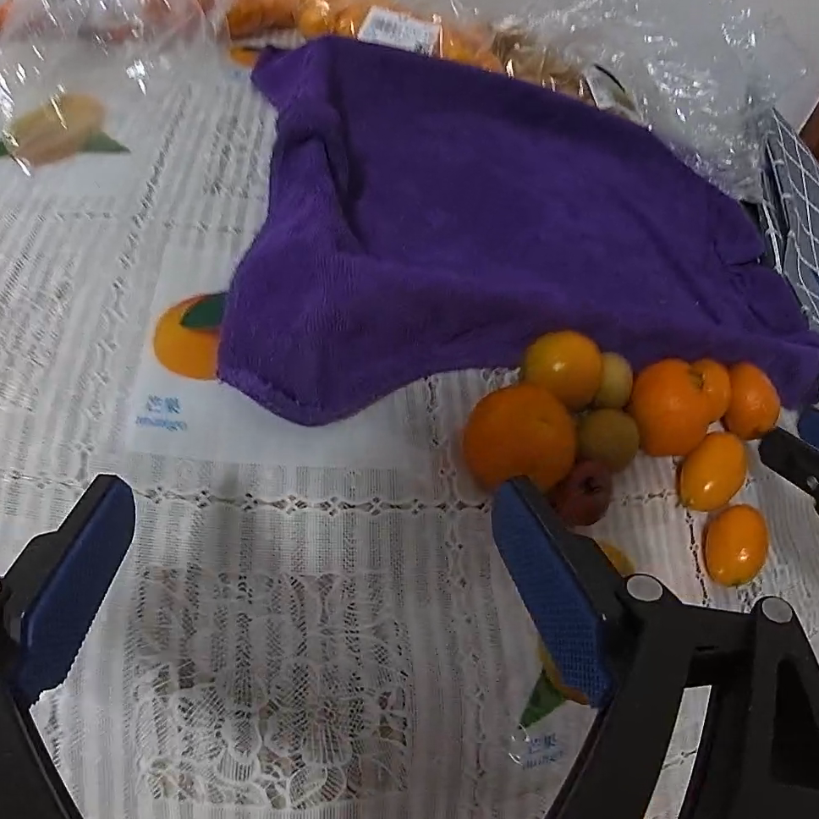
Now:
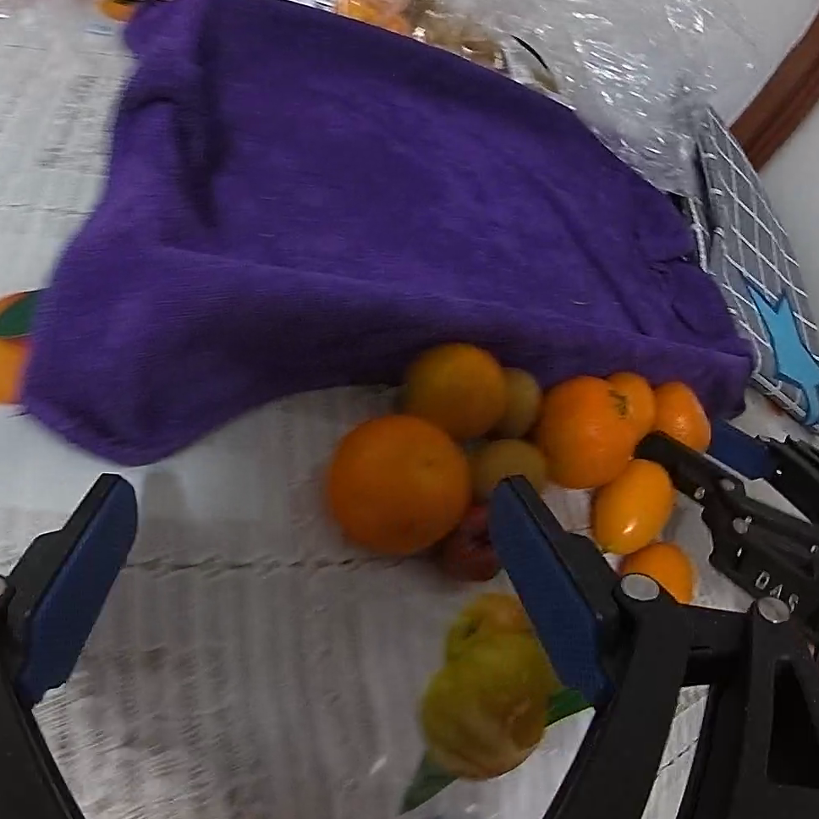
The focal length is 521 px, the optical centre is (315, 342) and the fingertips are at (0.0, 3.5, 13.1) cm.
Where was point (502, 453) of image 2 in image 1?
[602, 422]
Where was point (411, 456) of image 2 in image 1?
[528, 418]
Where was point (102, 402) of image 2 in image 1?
[288, 375]
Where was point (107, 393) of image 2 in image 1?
[292, 368]
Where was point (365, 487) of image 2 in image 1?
[491, 446]
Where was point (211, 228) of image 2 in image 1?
[362, 242]
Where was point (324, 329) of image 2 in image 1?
[460, 318]
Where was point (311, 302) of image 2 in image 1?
[451, 296]
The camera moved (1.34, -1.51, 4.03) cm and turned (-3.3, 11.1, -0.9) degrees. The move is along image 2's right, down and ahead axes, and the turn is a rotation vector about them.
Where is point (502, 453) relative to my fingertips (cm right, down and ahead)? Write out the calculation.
In image 1: (602, 422)
Lens distortion: large, but it mostly cancels out here
Corrected for the turn = (602, 422) rotated by (3.3, -11.1, 0.9) degrees = (479, 390)
Shift in y = 390 - 453 = -63 px
Pixels from centre = 390 - 342 = 48 px
Depth = (focal length * move down - pixels from centre * move ahead) / shift = (521 * (-1.51) - 48 * 4.03) / (-63) = (-786.71 - 193.44) / (-63) = -980.15 / (-63) = 15.6 cm
Right of the camera ≈ 6.0 cm
Down from the camera ≈ 3.5 cm
From the fingertips = (right, down, depth) - fingertips = (6.0, 3.5, 15.6) - (0.0, 3.5, 13.1) = (6.0, 0.0, 2.5) cm
Between the fingers? no
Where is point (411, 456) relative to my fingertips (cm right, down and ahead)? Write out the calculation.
In image 1: (528, 418)
Lens distortion: small
Corrected for the turn = (528, 418) rotated by (3.3, -11.1, 0.9) degrees = (416, 386)
Shift in y = 386 - 456 = -70 px
Pixels from centre = 386 - 342 = 44 px
Depth = (focal length * move down - pixels from centre * move ahead) / shift = (521 * (-1.51) - 44 * 4.03) / (-70) = (-786.71 - 177.32) / (-70) = -964.03 / (-70) = 13.8 cm
Right of the camera = (x - centre x) * depth / focal length = (411 - 315) * 13.8 / 521 = 2.5 cm
Down from the camera = (y - centre y) * depth / focal length = (456 - 342) * 13.8 / 521 = 3.0 cm
From the fingertips = (right, down, depth) - fingertips = (2.5, 3.0, 13.8) - (0.0, 3.5, 13.1) = (2.5, -0.5, 0.7) cm
Between the fingers? maybe
